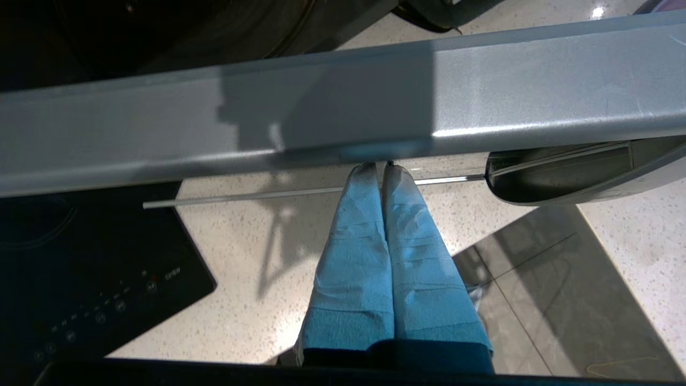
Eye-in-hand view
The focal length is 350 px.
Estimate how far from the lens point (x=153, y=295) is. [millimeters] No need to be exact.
About 408 mm
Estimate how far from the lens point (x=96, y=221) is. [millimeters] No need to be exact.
About 415 mm
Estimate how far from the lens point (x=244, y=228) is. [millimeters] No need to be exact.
About 396 mm
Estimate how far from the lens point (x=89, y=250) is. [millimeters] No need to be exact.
About 417 mm
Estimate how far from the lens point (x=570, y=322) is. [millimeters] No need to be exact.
About 1119 mm
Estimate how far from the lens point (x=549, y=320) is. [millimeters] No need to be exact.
About 1131 mm
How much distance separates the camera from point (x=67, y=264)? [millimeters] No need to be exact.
About 421 mm
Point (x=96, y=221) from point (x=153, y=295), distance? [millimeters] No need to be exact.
About 114 mm
